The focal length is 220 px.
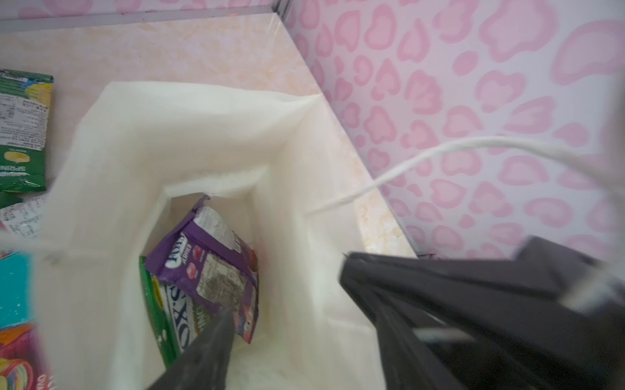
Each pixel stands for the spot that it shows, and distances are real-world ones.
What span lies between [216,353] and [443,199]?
56.3 cm

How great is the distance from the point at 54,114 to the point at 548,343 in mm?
481

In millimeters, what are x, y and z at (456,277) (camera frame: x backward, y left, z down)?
(-89, -63, 32)

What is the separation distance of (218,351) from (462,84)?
0.50m

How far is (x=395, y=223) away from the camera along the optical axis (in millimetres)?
543

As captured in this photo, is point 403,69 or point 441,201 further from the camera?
point 441,201

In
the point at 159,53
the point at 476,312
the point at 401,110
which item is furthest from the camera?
the point at 401,110

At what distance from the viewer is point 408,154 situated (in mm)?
521

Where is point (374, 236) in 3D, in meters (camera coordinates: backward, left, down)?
(-0.500, -0.161, 0.089)

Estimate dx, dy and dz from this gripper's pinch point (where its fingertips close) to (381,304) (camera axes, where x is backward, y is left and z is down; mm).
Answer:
(-7, -37, -3)

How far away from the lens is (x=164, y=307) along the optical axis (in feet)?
0.63

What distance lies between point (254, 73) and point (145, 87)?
37.6 centimetres

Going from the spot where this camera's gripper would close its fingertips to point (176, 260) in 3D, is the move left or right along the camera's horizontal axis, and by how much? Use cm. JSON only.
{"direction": "left", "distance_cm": 12.0}

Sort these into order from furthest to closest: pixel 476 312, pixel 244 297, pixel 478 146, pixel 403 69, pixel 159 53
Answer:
pixel 403 69, pixel 478 146, pixel 159 53, pixel 244 297, pixel 476 312

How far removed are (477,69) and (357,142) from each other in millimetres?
285

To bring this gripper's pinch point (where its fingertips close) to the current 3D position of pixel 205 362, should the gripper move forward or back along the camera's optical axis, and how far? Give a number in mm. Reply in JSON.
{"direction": "back", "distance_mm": 25}

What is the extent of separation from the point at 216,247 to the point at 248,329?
0.10m

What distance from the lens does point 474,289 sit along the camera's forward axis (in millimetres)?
84

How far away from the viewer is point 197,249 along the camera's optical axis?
0.24 meters

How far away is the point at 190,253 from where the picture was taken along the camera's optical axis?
0.23m

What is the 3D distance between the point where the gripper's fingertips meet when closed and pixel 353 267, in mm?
33

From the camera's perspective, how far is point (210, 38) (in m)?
0.43

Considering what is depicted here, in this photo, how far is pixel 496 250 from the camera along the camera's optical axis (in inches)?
18.80

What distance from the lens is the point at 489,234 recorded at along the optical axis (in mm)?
473

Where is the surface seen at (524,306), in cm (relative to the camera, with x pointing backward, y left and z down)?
(-7.4, -7.5, 3.6)

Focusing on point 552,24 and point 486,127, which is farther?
point 486,127

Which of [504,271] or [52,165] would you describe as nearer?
[504,271]
